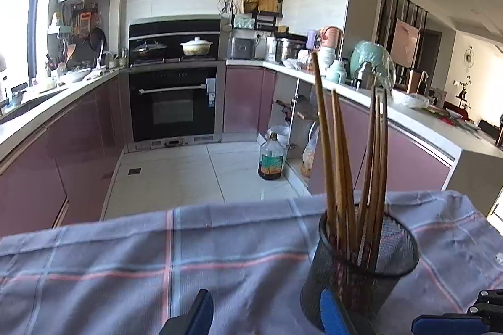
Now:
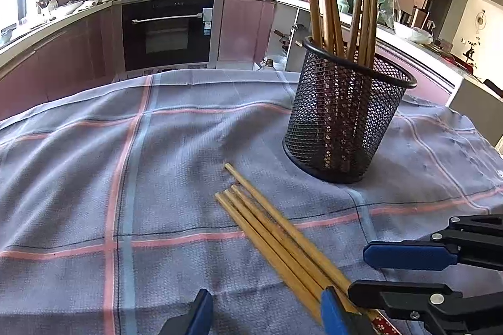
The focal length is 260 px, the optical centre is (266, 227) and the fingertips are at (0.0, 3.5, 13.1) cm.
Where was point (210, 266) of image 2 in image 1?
out of view
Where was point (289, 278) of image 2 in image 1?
out of view
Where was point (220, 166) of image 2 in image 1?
out of view
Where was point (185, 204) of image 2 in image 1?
out of view
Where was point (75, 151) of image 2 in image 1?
[115, 307]
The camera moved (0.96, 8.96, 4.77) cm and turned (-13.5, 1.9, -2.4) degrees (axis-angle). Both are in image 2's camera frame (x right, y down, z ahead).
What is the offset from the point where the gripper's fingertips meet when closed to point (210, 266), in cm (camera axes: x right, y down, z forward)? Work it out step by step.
Same point in image 1: out of view, so can't triangulate
Depth by eye ≈ 14.2 cm
Right of the camera = (x - centre x) × depth / focal length = (210 - 266) × 14.2 / 260 = -3.1 cm
Down from the camera = (y - centre y) × depth / focal length = (266 - 227) × 14.2 / 260 = 2.1 cm
Offset = (right, down, depth) - fingertips = (-3.1, 2.1, 14.2) - (0.0, 3.5, 13.1) = (-3.1, -1.4, 1.1) cm
Between the fingers? maybe
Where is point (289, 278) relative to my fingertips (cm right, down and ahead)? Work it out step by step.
Same point in image 1: out of view, so can't triangulate
Depth by eye ≈ 14.4 cm
Right of the camera = (x - centre x) × depth / focal length = (289 - 266) × 14.4 / 260 = 1.3 cm
Down from the camera = (y - centre y) × depth / focal length = (278 - 227) × 14.4 / 260 = 2.8 cm
Offset = (right, down, depth) - fingertips = (1.3, 2.8, 14.4) - (0.0, 3.5, 13.1) = (1.3, -0.7, 1.3) cm
Between the fingers? maybe
